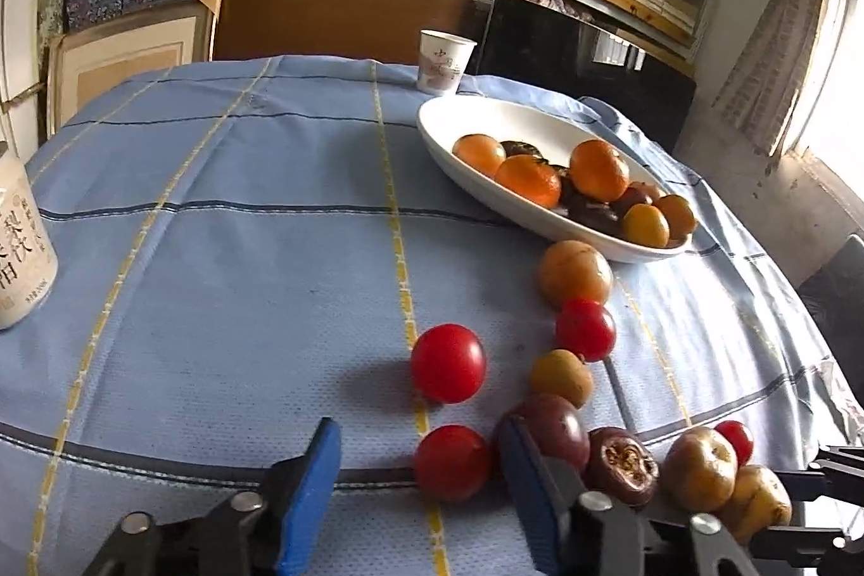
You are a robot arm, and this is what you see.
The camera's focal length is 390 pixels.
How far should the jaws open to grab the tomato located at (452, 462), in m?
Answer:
approx. 0.027 meters
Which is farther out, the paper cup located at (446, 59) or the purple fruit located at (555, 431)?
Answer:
the paper cup
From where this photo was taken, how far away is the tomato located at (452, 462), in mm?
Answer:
approx. 122 millimeters
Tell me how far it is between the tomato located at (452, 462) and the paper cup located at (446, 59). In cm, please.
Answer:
approx. 47.2 centimeters
